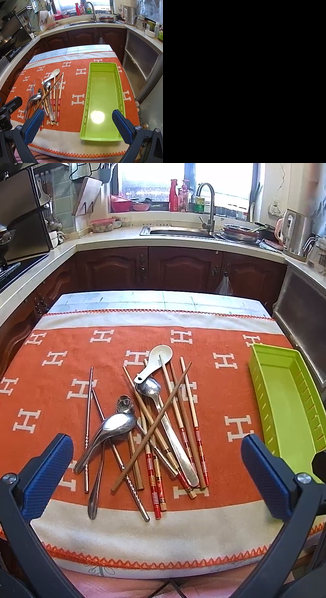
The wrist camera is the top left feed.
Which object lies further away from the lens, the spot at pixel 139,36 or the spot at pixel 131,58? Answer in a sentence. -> The spot at pixel 131,58 is the farther one.
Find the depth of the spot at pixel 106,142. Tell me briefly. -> Looks like 17.8 cm.
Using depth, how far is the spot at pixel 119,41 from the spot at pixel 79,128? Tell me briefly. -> Looks like 114.2 cm.
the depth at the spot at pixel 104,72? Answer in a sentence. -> It's roughly 35.9 cm from the lens.
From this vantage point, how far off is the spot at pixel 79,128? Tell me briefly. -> Looks like 21.9 cm.
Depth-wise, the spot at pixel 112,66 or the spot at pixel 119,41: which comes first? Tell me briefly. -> Closer: the spot at pixel 112,66
